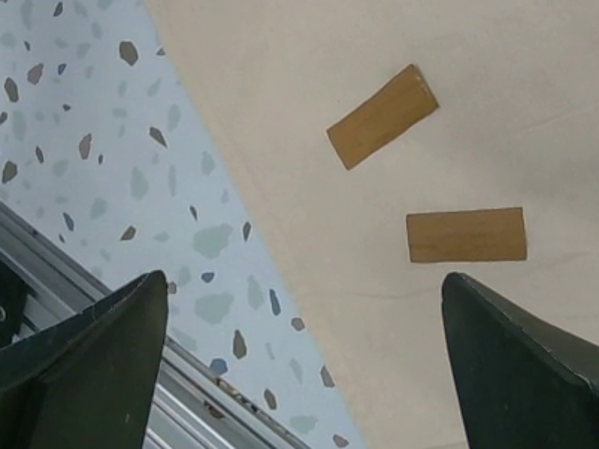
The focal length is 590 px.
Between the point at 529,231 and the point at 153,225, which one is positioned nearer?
the point at 529,231

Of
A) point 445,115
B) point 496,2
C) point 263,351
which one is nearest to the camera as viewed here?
point 496,2

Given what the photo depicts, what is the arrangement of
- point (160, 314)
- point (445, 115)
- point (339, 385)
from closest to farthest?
point (160, 314) → point (445, 115) → point (339, 385)

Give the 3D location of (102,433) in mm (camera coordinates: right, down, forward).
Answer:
(-35, 37, 104)

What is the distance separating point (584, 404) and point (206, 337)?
335 mm

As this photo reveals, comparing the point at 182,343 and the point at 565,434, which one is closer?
the point at 565,434

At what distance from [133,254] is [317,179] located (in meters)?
0.164

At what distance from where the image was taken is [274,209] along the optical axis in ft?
1.111

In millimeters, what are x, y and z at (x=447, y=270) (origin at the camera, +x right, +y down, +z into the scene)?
(73, 23, 288)

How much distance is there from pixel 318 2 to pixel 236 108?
0.253 ft

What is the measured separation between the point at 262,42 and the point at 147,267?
6.99 inches

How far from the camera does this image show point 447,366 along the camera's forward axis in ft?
0.973

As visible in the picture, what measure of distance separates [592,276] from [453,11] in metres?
0.134

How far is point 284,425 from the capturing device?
14.42 inches

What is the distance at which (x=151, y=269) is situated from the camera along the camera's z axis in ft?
1.337

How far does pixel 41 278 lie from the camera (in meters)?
0.480

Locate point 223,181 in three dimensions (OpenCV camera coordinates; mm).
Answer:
(-46, -26, 359)

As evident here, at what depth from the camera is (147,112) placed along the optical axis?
38.4cm

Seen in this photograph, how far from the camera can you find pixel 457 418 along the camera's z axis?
298 millimetres

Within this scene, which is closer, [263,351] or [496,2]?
[496,2]

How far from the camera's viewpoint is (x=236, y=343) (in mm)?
376

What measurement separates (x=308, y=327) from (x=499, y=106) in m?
0.161

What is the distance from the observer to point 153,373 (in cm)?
13.6
